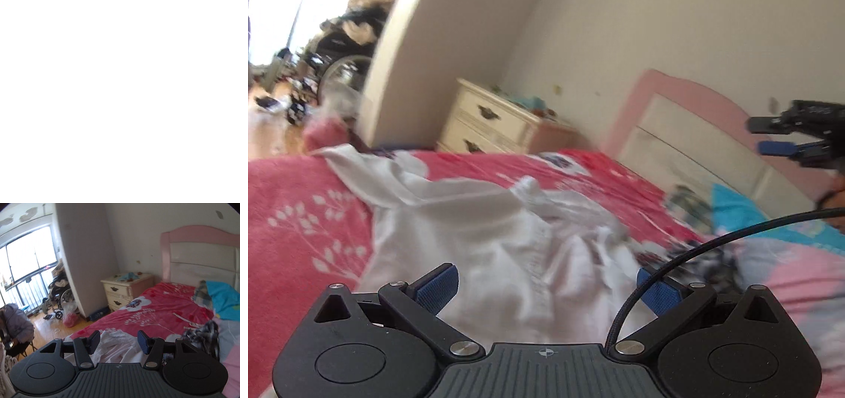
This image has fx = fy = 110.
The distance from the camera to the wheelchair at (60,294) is 172.2 cm.
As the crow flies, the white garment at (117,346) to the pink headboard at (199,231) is 102.4 cm.
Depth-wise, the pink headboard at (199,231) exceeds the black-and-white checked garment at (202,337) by 27.0 cm.
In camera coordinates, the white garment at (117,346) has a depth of 47.7 cm.
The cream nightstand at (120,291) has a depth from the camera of 122.6 cm.
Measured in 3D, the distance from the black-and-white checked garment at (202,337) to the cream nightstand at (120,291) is 100.3 cm.
